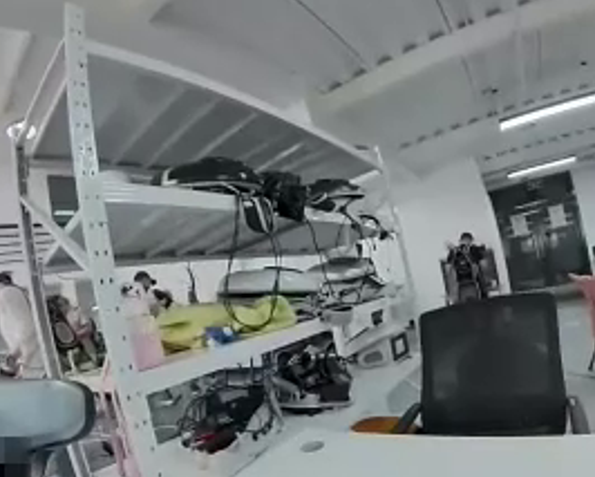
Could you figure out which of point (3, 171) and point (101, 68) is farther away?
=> point (3, 171)
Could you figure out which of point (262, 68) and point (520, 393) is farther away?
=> point (262, 68)
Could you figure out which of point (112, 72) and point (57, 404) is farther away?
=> point (112, 72)
